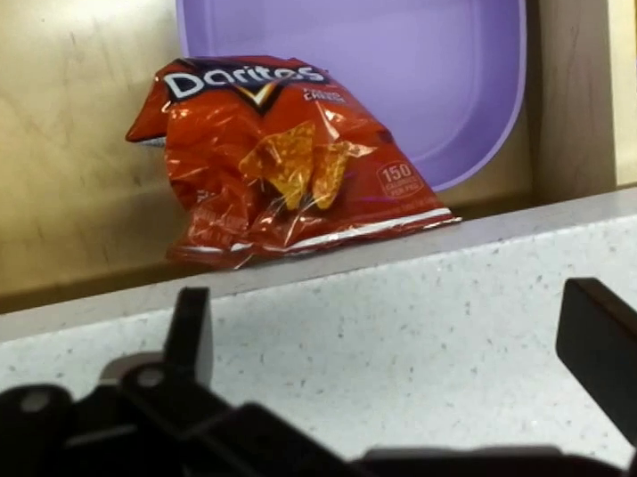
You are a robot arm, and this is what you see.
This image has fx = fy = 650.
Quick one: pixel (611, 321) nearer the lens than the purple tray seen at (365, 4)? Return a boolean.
True
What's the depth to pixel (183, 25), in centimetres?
The depth is 33.7cm.
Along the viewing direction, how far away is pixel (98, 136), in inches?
The camera is 14.8in from pixel (98, 136).
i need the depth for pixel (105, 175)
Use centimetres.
Approximately 38.0cm.
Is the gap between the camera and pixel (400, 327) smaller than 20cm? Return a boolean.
False
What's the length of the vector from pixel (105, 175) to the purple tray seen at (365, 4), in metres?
Approximately 0.180m.
